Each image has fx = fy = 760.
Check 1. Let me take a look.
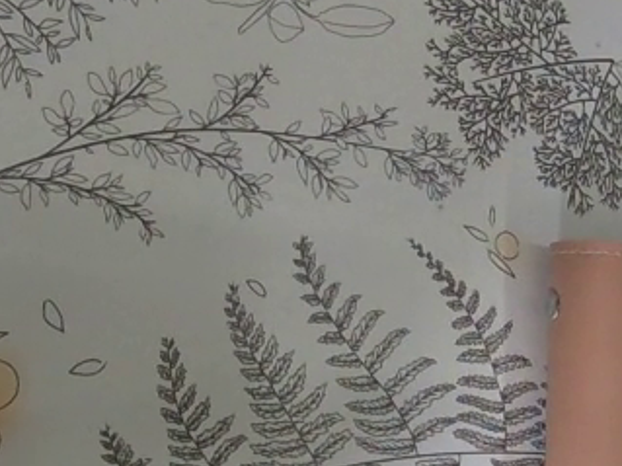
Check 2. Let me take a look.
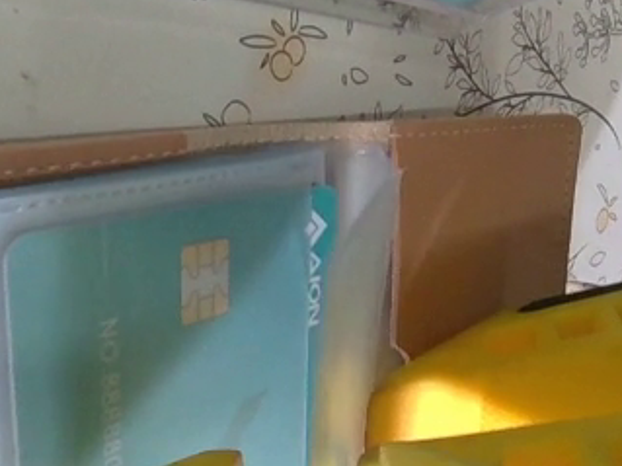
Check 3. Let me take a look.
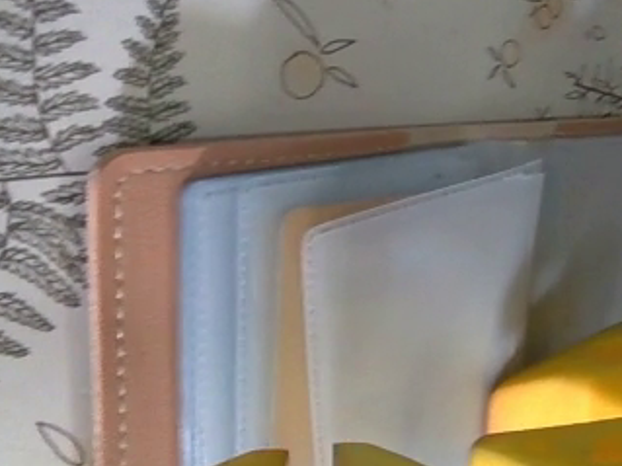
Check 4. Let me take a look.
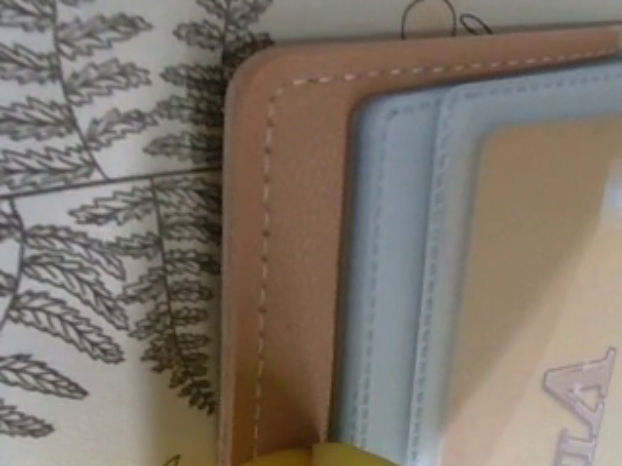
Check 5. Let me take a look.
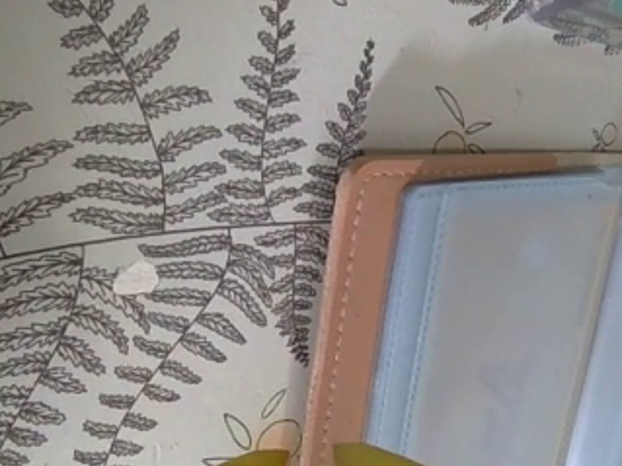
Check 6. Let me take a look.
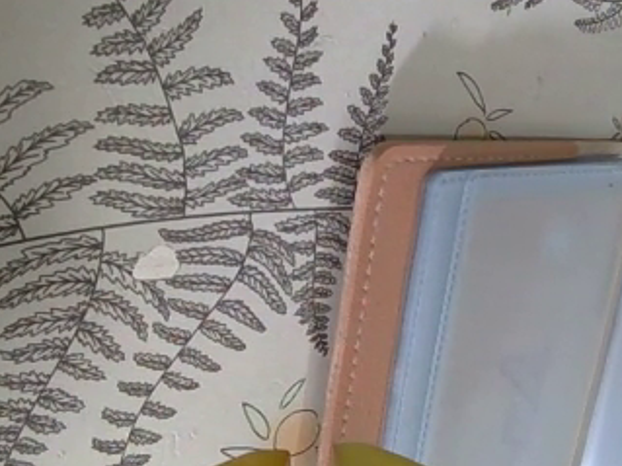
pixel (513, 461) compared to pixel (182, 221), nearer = Pixel (182, 221).
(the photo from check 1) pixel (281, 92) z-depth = 176 mm.
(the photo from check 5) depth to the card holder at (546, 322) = 171 mm.
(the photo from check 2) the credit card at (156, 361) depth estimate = 99 mm.
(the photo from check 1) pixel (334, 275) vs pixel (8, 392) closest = Pixel (8, 392).
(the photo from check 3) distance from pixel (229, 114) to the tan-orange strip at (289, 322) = 36 mm.
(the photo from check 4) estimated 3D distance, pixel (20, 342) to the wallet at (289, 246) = 28 mm.
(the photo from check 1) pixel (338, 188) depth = 178 mm.
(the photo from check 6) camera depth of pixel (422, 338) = 146 mm.
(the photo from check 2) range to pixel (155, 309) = 97 mm.
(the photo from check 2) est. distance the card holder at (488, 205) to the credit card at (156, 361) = 82 mm.
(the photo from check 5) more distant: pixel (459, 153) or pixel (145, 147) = Pixel (459, 153).
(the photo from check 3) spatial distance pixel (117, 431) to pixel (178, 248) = 29 mm.
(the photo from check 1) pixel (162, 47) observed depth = 166 mm.
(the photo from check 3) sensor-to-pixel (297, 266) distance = 126 mm.
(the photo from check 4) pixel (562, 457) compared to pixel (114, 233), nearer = Pixel (114, 233).
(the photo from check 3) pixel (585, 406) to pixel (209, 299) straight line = 81 mm.
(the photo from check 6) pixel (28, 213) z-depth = 106 mm.
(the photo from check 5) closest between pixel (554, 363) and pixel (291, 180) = Pixel (291, 180).
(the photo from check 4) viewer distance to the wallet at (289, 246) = 80 mm.
